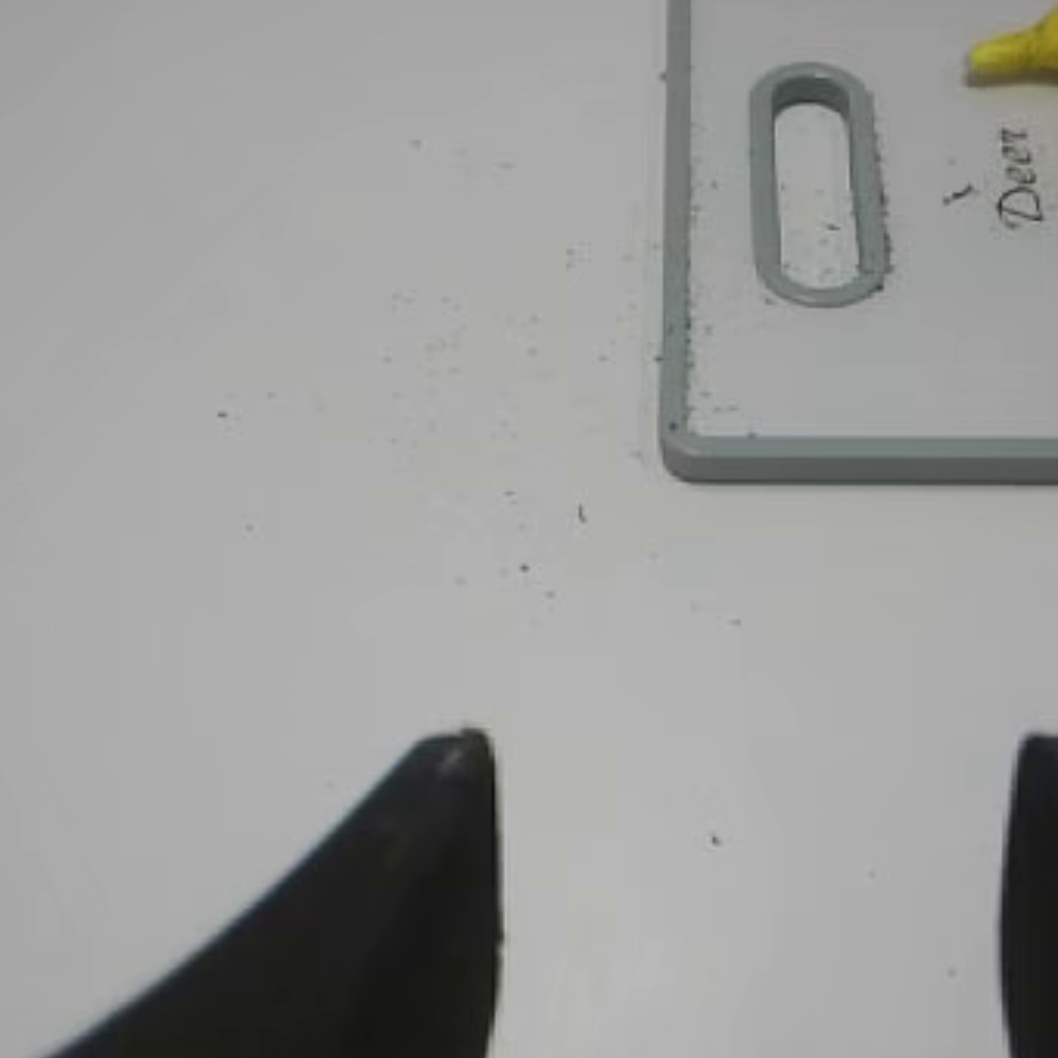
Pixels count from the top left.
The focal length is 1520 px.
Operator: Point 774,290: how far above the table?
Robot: Its height is 0.0 centimetres.
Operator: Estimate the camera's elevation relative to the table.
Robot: The camera is at 32.8 centimetres.
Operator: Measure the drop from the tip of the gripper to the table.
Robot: The drop is 21.4 centimetres.
